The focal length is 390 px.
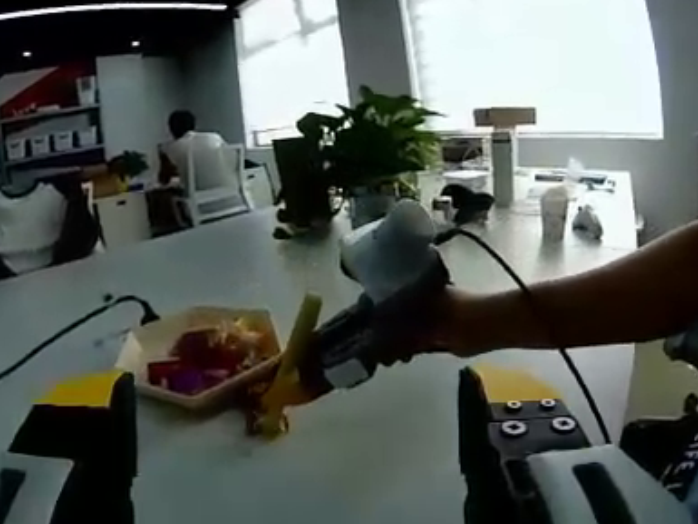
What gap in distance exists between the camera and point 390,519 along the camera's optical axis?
0.228 m

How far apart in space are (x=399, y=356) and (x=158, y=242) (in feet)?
3.116

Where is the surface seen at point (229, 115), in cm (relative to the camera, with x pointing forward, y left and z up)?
(408.8, 139.6, 171.9)

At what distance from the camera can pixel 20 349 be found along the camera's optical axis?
0.421m

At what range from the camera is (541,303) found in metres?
0.268

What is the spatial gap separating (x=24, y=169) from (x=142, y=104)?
1.842 metres

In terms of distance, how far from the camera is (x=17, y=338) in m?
0.449

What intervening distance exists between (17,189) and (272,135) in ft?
10.213

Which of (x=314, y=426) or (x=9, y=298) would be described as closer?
(x=314, y=426)

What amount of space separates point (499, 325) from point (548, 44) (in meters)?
2.226

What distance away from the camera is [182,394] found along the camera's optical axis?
0.356 metres

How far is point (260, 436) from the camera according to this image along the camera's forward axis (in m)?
0.320

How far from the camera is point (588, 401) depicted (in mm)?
297

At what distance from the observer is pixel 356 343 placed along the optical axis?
0.286 m

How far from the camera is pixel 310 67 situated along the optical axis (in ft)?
10.150

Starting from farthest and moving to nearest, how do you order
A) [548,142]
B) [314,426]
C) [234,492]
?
[548,142] > [314,426] > [234,492]

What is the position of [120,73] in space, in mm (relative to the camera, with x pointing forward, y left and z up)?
(3885, 2972, 2419)

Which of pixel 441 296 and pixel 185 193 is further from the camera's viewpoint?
pixel 185 193

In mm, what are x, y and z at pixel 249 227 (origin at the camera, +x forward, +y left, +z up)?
(1112, 298, 101)

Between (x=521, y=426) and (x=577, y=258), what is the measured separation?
2.224ft

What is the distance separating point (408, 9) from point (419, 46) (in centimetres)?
29.2

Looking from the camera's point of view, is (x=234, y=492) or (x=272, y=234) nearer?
(x=234, y=492)

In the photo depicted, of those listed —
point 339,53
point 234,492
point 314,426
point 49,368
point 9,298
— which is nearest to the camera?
point 234,492
